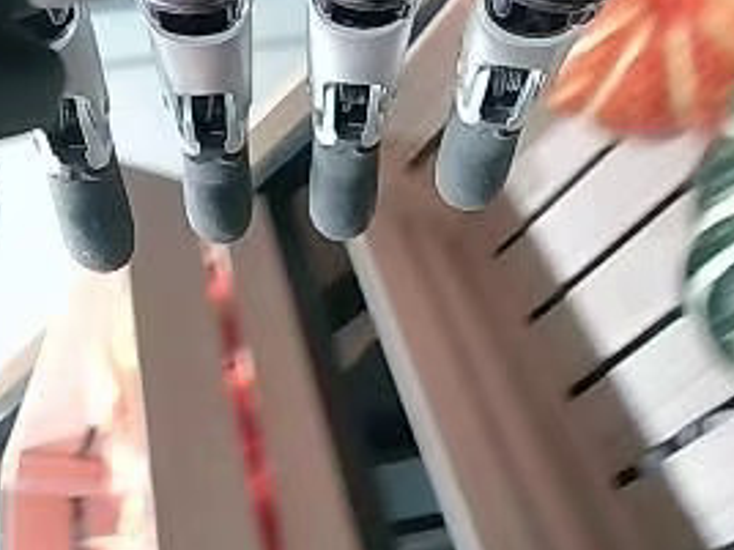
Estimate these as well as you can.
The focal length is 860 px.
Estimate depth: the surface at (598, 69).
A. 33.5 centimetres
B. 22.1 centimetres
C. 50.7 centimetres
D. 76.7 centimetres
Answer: C.
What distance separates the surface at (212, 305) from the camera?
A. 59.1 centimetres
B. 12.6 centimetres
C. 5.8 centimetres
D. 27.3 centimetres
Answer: A.
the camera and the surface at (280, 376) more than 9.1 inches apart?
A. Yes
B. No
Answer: A.
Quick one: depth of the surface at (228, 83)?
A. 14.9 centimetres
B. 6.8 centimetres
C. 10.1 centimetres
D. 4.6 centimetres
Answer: A.
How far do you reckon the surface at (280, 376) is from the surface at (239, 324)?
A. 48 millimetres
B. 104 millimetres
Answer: A.
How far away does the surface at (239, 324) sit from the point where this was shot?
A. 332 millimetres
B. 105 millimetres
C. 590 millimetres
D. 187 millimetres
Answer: C.
